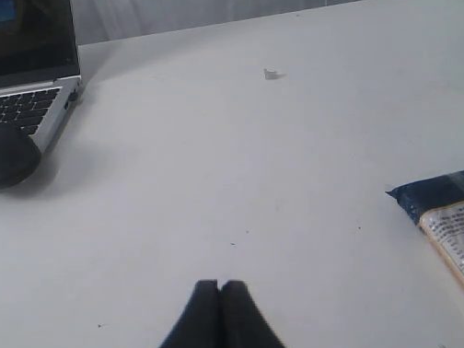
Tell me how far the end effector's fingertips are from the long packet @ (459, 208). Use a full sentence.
From the end effector fingertips to the long packet @ (459, 208) it is 23.4 centimetres.
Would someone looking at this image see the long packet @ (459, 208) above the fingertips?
Yes.
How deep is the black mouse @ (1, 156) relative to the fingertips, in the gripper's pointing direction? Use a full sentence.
The black mouse @ (1, 156) lies ahead of the gripper tips, along the gripper axis, by 28.8 centimetres.
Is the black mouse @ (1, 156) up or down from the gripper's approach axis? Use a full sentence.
In the gripper frame, pointing straight at the black mouse @ (1, 156) requires the gripper to move down.
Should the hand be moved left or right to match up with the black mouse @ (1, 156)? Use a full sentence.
To center on the black mouse @ (1, 156), the arm must translate left.
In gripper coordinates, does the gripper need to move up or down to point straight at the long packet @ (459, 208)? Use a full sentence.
For pointing at the long packet @ (459, 208), the required vertical shift in gripper coordinates is down.
